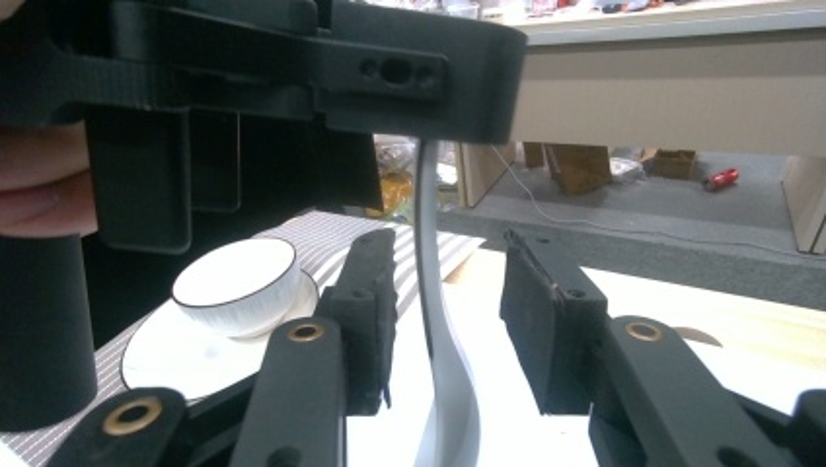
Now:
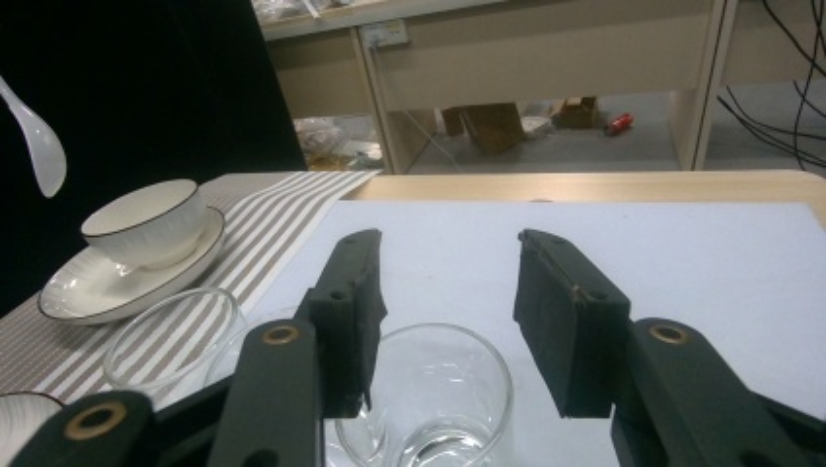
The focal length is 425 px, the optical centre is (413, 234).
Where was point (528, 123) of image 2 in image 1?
[617, 165]
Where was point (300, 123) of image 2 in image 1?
[378, 137]
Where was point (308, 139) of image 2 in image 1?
[383, 152]
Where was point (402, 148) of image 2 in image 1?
[478, 175]
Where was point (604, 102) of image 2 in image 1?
[706, 154]
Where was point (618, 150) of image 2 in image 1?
[718, 210]
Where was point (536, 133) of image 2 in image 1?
[624, 177]
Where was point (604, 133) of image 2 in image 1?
[704, 187]
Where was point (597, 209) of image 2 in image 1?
[785, 373]
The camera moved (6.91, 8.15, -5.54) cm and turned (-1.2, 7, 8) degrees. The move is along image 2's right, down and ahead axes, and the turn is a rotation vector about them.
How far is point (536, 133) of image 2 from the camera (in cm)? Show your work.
Match in image 1: (624, 177)
Lens distortion: small
With the camera's turn undone = (624, 177) rotated by (1.2, -7, -8) degrees = (554, 147)
Shift in x = 554 - 536 = 18 px
Pixels from centre = 554 - 413 = 141 px
Depth = (focal length * move right - pixels from centre * move ahead) / shift = (425 * 6.91 - 141 * (-5.54)) / 18 = (2936.75 - (-781.14)) / 18 = 3717.89 / 18 = 206.5 cm
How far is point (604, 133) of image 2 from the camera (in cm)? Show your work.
Match in image 1: (704, 187)
Lens distortion: small
With the camera's turn undone = (704, 187) rotated by (1.2, -7, -8) degrees = (625, 148)
Shift in x = 625 - 604 = 21 px
Pixels from centre = 625 - 413 = 212 px
Depth = (focal length * move right - pixels from centre * move ahead) / shift = (425 * 6.91 - 212 * (-5.54)) / 21 = (2936.75 - (-1174.48)) / 21 = 4111.23 / 21 = 195.8 cm
